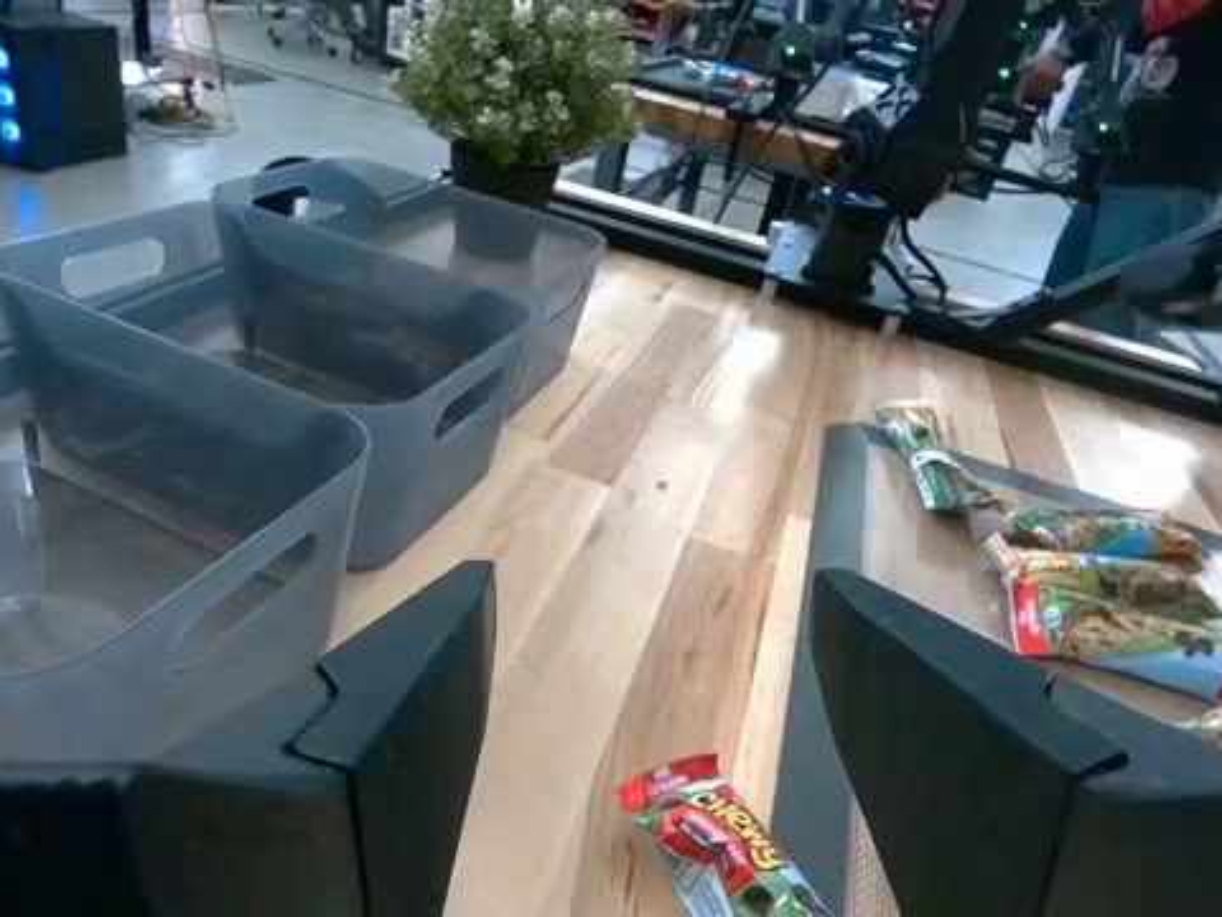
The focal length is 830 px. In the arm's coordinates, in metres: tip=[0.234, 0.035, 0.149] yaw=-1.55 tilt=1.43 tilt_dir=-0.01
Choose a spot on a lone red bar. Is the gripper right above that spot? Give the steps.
Lone red bar: at (719, 841)
Where the gripper would land: below the picture
Offset right in the picture ≈ 0.049 m
Offset up in the picture ≈ 0.066 m
Picture right, in the arm's axes = (cos(yaw), sin(yaw)) = (cos(-1.55), sin(-1.55)) = (0.021, -1.000)
Picture up, in the arm's axes = (-sin(yaw), cos(yaw)) = (1.000, 0.021)
Move = offset right · picture right + offset up · picture up = 0.049 · (0.021, -1.000) + 0.066 · (1.000, 0.021) = (0.067, -0.048) m
New position = tip + move = (0.234, 0.035) + (0.067, -0.048) = (0.301, -0.013) m
Length of the move = √(0.067² + (-0.048)²) = 0.082 m
Lined up (within 0.02 m)? 0.082 ≥ 0.02, so no
